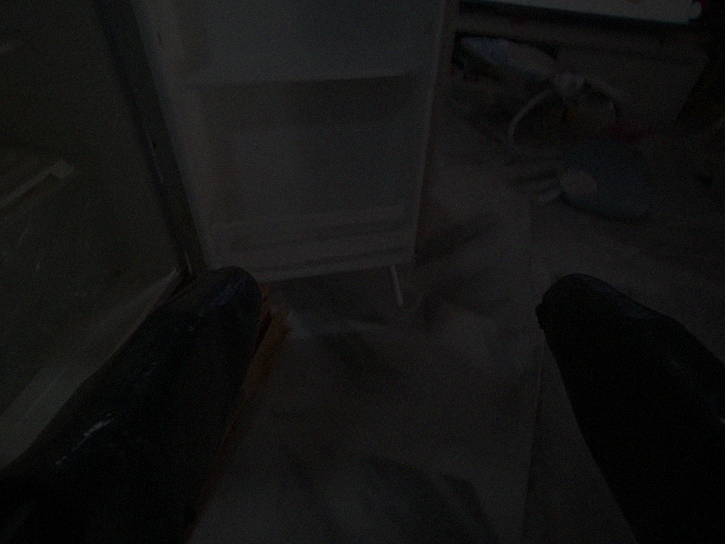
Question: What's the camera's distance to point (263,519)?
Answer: about 797 mm

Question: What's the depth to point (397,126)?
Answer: about 731 mm

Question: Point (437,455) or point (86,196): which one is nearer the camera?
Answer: point (86,196)

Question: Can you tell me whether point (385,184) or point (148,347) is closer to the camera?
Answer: point (148,347)

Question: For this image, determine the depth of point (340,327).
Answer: about 1087 mm

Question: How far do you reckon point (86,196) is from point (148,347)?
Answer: about 775 mm

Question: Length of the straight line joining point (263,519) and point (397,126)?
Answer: about 697 mm

